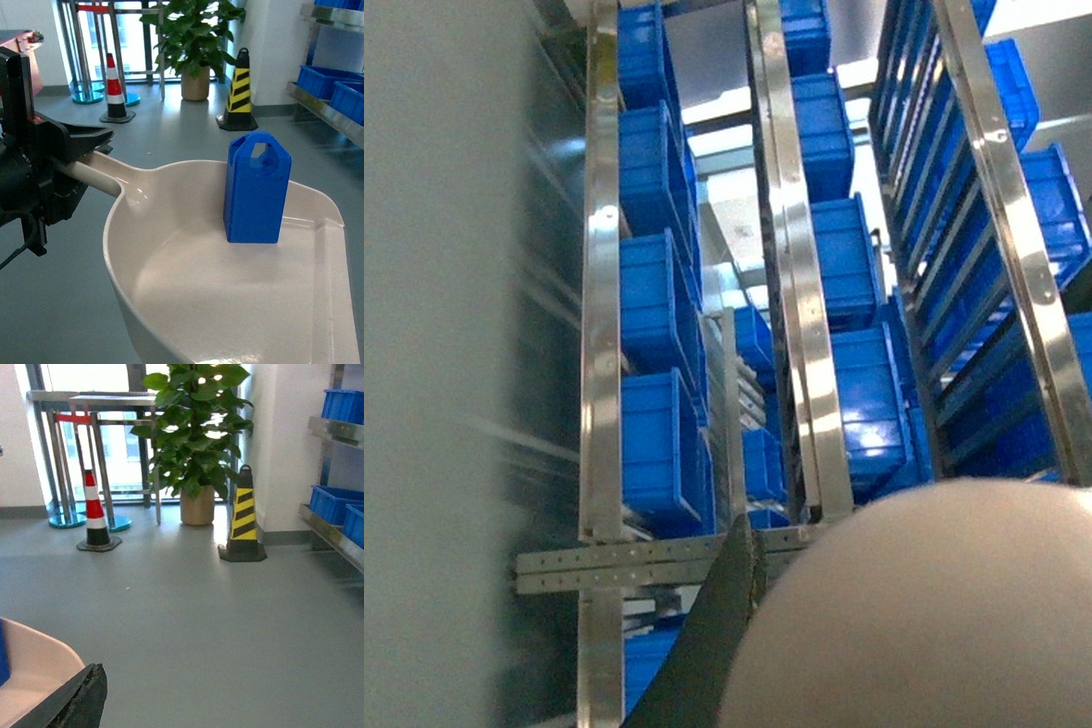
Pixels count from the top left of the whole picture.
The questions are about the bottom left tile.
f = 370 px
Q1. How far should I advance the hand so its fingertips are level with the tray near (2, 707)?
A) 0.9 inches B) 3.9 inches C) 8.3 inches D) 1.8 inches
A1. B

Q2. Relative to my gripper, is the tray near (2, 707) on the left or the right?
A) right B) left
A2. B

